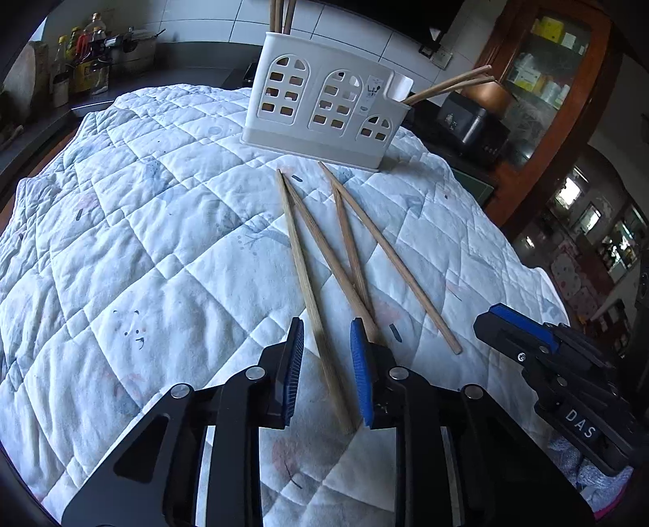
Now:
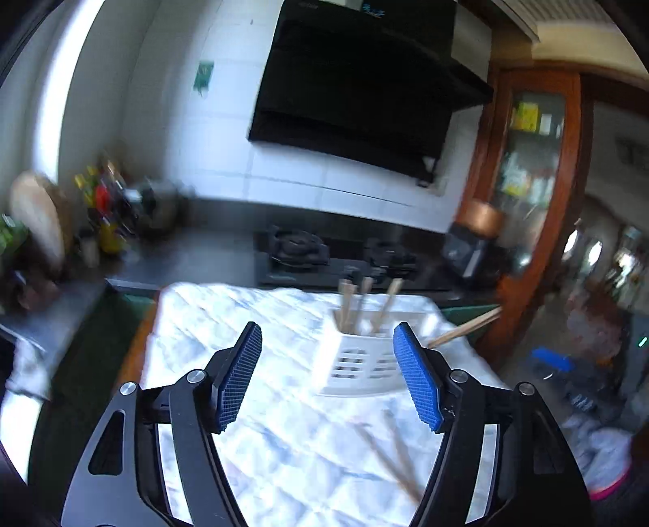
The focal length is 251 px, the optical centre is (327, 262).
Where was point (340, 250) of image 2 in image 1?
hidden
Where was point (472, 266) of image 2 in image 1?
[469, 133]
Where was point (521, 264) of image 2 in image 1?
[522, 155]
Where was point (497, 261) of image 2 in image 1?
[496, 139]
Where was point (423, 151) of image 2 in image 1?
[430, 20]
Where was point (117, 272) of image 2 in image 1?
[82, 102]
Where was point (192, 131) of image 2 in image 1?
out of view
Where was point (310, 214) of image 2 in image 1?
hidden
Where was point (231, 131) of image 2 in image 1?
out of view
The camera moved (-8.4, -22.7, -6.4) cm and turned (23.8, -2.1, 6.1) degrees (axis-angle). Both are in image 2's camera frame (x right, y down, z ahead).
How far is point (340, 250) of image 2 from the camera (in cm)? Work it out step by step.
Same point in image 1: hidden, so can't triangulate
Depth ~ 104.3 cm
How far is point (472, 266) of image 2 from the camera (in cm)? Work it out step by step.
Same point in image 1: (469, 133)
Lens distortion: too large to triangulate
Depth ~ 96.3 cm
